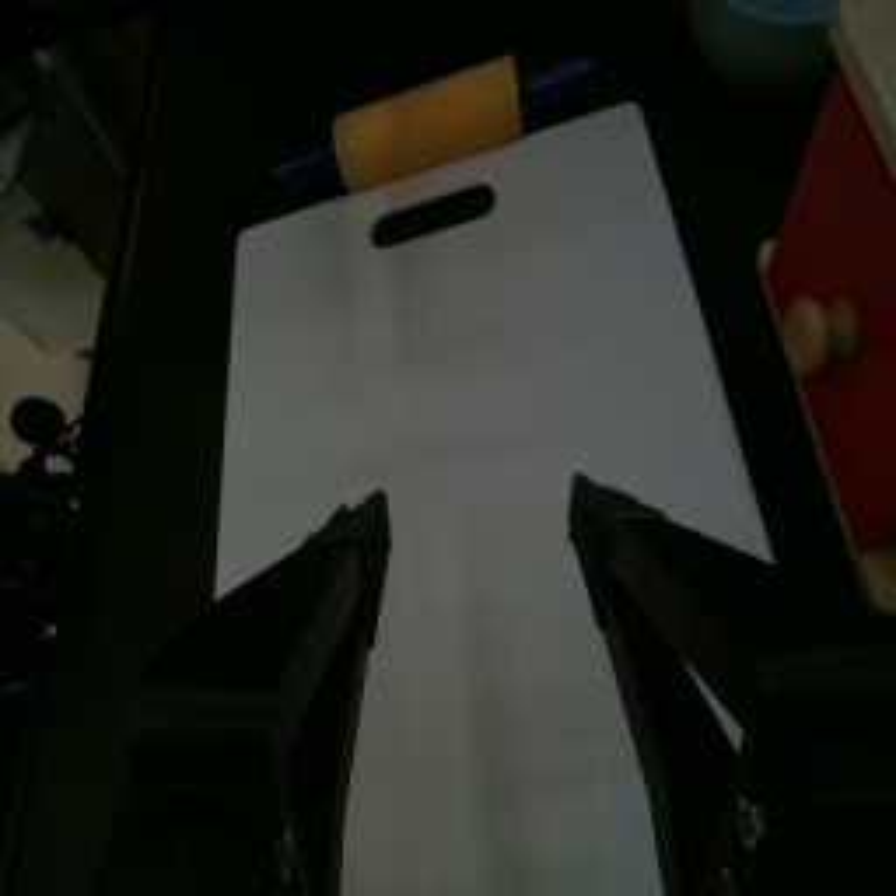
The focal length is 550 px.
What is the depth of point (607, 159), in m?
0.320
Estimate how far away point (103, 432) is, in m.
0.340
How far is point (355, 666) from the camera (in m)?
0.116
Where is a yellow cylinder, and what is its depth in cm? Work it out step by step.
Pixel: (470, 110)
Opposite edges: (339, 156), (517, 94)
Apparent span = sqrt((517 - 339)^2 + (156 - 94)^2) = 188 px
Actual span: about 10.8 cm
Depth = focal length * actual span / apparent span = 550 * 10.8 / 188 = 31.6 cm
